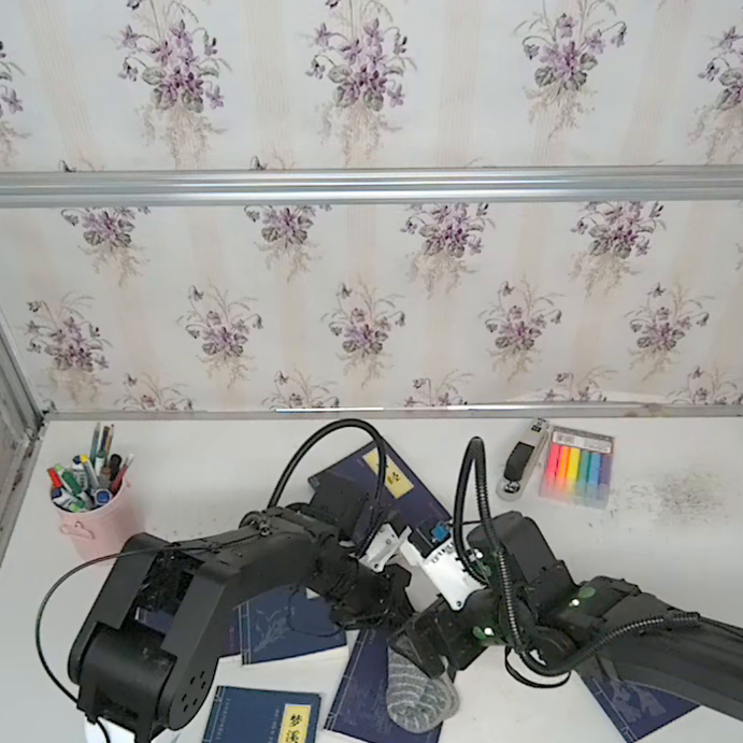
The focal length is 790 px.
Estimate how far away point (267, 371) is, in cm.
122.6
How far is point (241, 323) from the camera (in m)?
1.165
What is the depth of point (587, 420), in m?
1.263
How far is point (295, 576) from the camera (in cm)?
74.9
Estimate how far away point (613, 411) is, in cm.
127.8
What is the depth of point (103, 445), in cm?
100.8
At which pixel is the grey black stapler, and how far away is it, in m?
(518, 463), 1.104 m
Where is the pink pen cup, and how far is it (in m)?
(95, 496), 0.987 m
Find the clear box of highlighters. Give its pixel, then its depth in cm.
(576, 463), 116.3 cm
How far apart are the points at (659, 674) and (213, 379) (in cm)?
85.4
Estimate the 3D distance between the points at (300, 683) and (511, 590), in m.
0.364
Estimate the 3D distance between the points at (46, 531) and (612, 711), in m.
0.731
